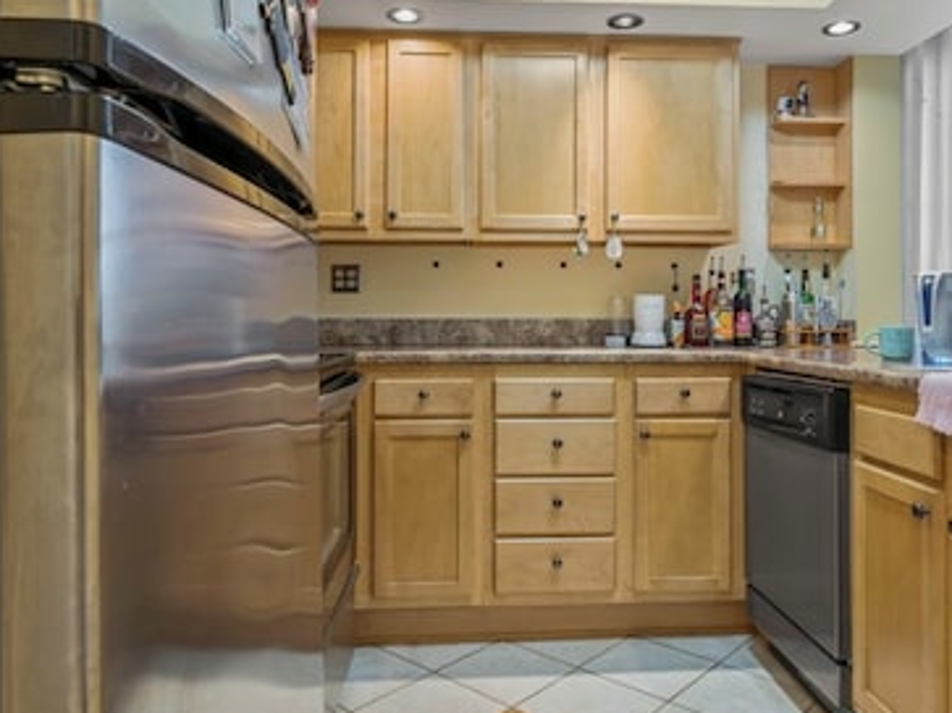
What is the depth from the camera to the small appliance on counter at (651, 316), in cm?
303.7
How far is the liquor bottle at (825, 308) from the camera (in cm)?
319.3
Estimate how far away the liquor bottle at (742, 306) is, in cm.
304.1
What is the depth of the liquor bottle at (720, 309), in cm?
302.5
